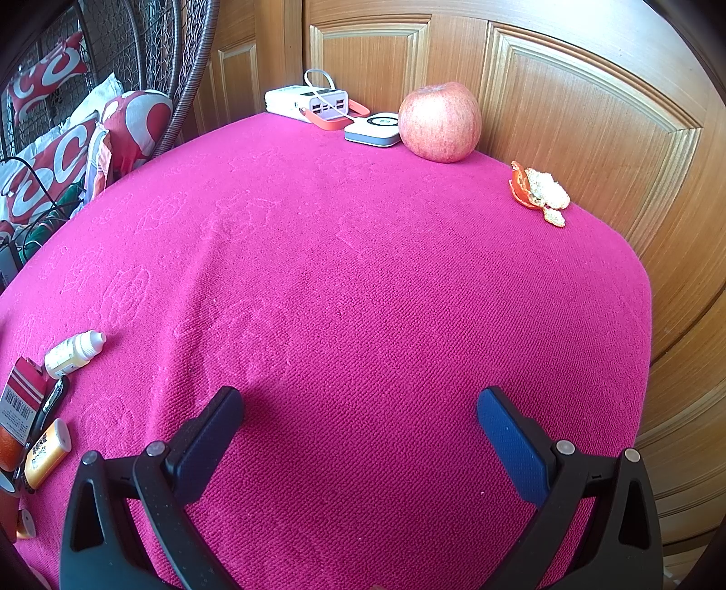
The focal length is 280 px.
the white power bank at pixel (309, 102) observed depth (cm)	29
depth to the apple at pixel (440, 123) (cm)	20
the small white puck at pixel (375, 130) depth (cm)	25
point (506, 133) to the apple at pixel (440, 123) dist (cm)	10
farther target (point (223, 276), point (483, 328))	point (223, 276)
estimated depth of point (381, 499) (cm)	9
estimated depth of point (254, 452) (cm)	10
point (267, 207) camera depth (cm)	19
